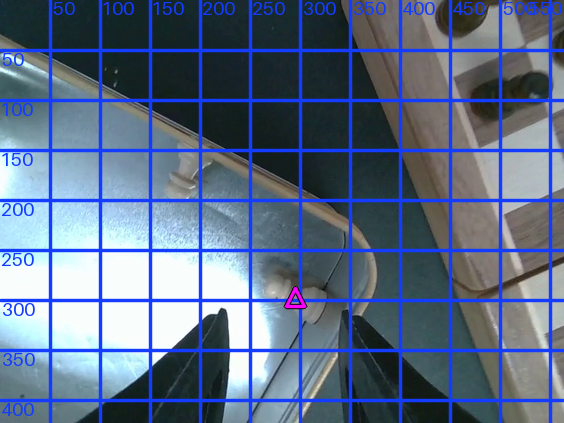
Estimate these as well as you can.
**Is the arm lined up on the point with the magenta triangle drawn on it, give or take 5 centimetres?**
Yes

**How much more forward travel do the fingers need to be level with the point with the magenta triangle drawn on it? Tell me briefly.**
Roughly 5.3 centimetres.

